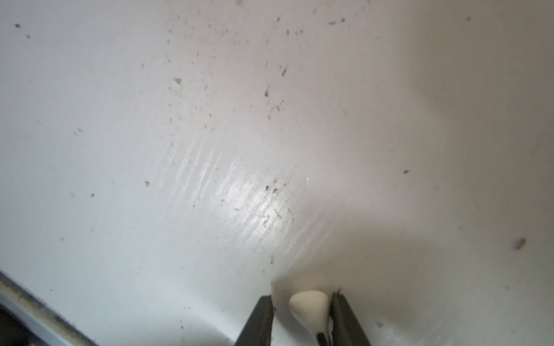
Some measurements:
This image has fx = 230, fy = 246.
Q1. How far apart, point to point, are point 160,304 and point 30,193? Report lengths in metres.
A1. 0.081 metres

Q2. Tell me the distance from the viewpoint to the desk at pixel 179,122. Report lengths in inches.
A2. 3.9 inches

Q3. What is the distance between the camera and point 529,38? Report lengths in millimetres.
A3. 65 millimetres

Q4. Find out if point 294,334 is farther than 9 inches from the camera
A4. no

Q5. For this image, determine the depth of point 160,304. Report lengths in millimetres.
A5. 116 millimetres

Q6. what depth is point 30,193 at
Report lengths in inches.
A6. 5.0 inches

